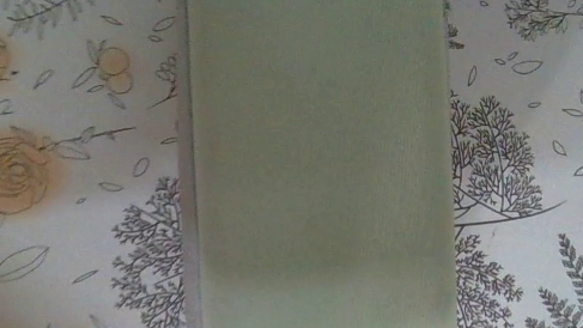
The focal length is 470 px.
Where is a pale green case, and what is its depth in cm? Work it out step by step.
Pixel: (315, 188)
Edges: (190, 192), (450, 183)
Apparent size = sqrt((450 - 190)^2 + (192 - 183)^2) = 260 px
Actual size: about 6.8 cm
Distance = focal length * actual size / apparent size = 470 * 6.8 / 260 = 12.3 cm
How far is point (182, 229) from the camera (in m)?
0.154
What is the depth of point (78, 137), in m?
0.160
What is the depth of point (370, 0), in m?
0.118
